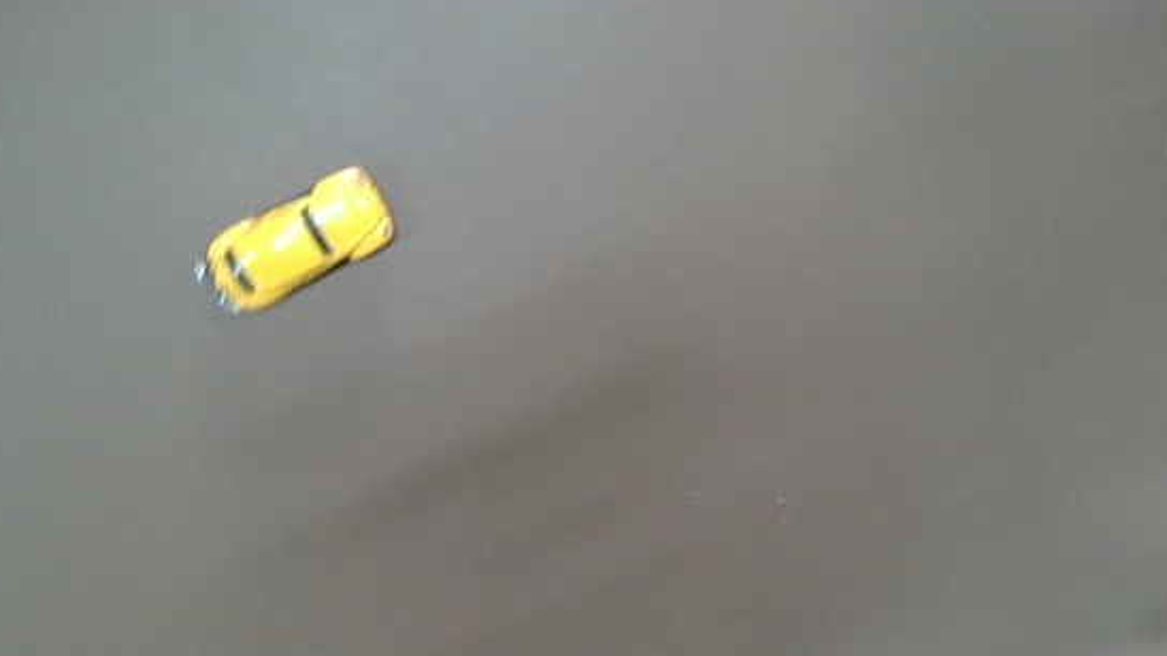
Operator: Width of the car at column 297, row 239 please. Tell me briefly.
Robot: Probably around 4.3cm.
Operator: Report the longest visible dimension of the car at column 297, row 239. Tell me briefly.
Robot: I'd say 11.2cm.
Operator: How far away from the viewer does the car at column 297, row 239 sit? Tell me briefly.
Robot: Roughly 45.7cm.
